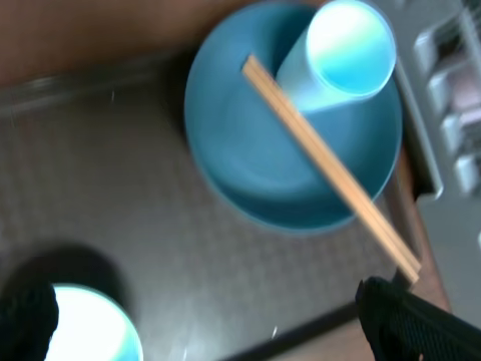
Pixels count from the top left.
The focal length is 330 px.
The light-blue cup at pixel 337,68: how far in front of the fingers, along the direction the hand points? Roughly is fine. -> 24 cm from the fingertips.
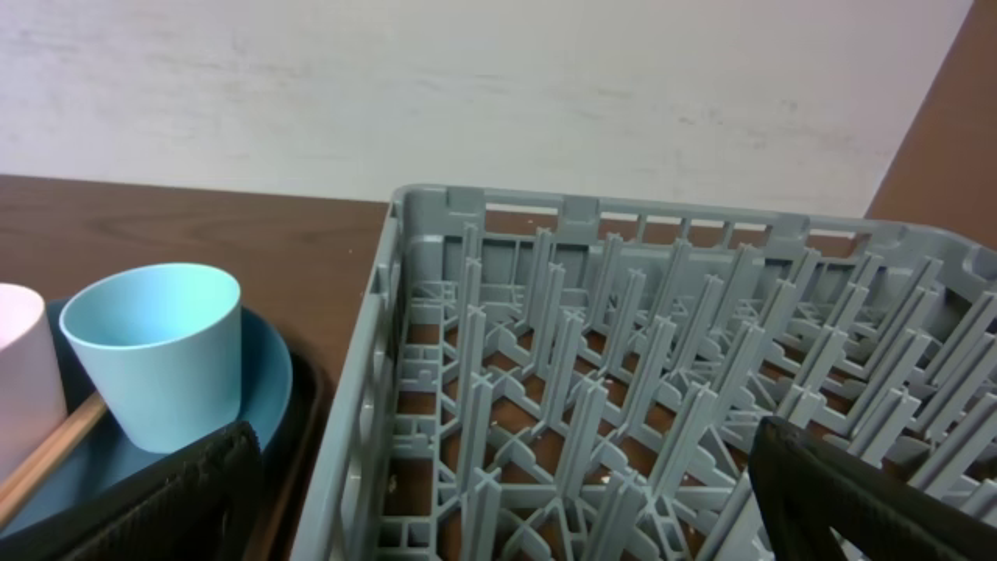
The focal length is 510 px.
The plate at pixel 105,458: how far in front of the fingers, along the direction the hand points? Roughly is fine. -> 13 cm from the fingertips.
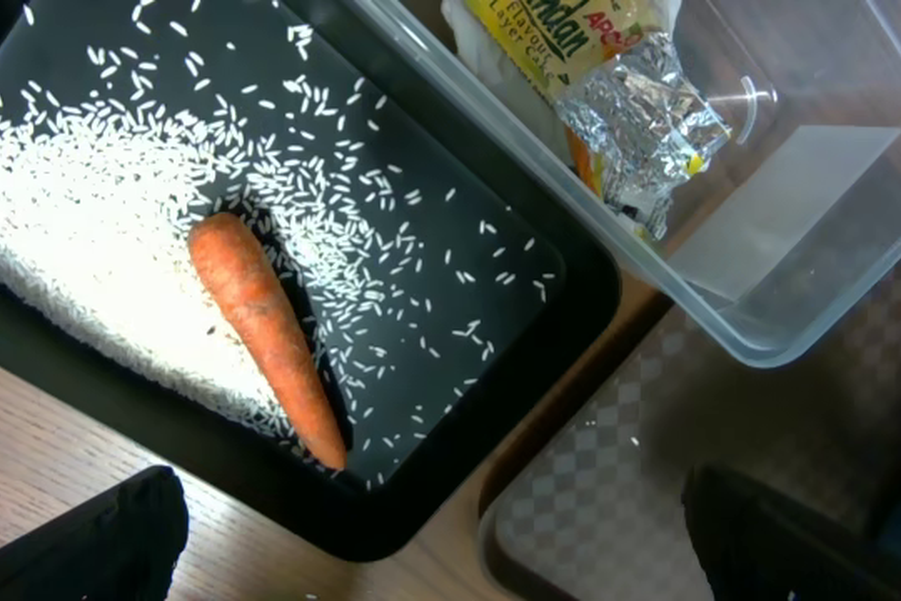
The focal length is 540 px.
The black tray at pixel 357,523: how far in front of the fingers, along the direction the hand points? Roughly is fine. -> 13 cm from the fingertips.
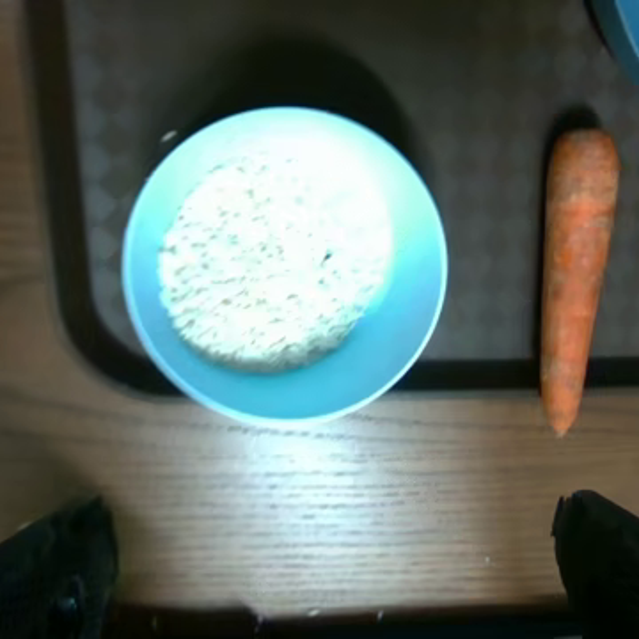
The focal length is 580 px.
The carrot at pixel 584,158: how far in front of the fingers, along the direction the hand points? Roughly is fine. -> 17 cm from the fingertips.
